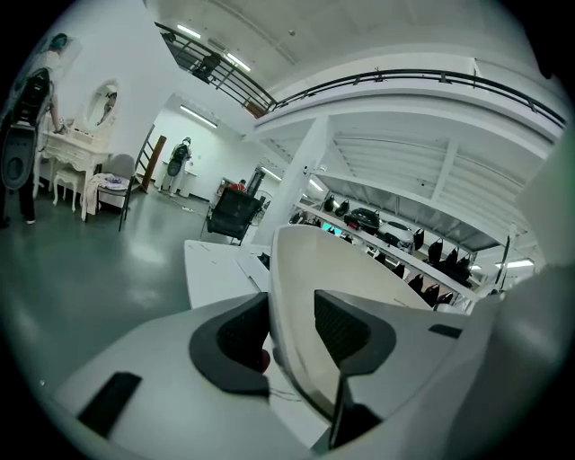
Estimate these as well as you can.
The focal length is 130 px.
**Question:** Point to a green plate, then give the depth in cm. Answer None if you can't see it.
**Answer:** None

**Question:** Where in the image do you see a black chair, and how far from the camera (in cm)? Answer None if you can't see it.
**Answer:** (233,211), 157.9 cm

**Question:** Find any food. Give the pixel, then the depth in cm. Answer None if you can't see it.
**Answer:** None

